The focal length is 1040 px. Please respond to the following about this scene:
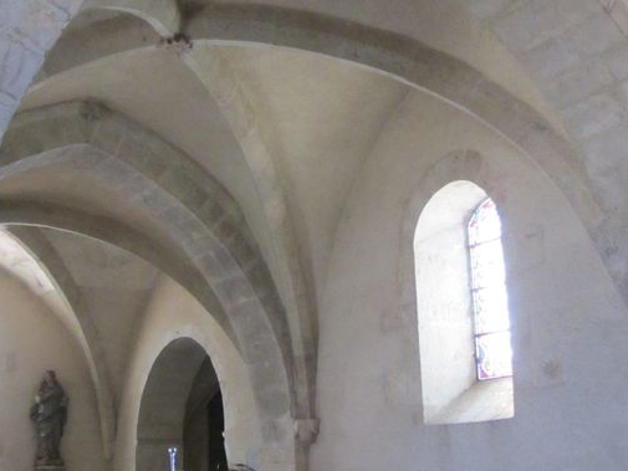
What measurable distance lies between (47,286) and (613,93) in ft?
33.1

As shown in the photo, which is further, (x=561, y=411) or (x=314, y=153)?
(x=314, y=153)

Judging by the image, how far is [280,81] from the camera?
801 centimetres

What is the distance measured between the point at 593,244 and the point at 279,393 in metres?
3.58

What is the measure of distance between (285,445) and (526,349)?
2.84m

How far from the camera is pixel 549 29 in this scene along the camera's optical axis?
532 centimetres

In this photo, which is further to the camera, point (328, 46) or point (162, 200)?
point (162, 200)

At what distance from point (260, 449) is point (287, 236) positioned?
2.00 metres

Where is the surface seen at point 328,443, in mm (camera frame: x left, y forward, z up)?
(-127, 8985, -1773)

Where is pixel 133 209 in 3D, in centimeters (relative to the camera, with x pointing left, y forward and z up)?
(191, 1096, 28)

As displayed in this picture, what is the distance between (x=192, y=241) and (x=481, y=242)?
2.68m

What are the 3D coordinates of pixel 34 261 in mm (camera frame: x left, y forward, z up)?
(3621, 13413, -336)

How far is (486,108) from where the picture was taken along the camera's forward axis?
6.97 metres

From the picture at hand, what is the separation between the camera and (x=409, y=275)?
822 centimetres

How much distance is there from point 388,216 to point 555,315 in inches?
78.1

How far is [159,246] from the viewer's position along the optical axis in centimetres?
1149

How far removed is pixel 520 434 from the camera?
7098mm

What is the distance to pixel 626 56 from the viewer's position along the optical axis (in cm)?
521

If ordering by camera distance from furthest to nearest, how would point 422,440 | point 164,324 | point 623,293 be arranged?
point 164,324 > point 422,440 > point 623,293

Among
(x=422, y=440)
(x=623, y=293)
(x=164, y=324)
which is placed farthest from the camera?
(x=164, y=324)

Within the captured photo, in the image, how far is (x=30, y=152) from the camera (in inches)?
333

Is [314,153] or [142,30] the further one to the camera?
[314,153]

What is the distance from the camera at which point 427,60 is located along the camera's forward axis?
7.02 meters
